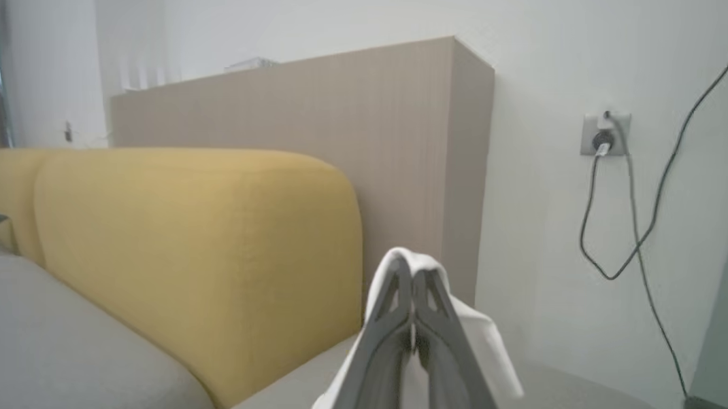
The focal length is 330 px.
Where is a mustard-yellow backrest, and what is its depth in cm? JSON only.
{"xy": [203, 239], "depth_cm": 52.5}
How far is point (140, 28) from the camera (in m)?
1.357
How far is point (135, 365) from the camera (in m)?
0.540
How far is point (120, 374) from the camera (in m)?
0.507
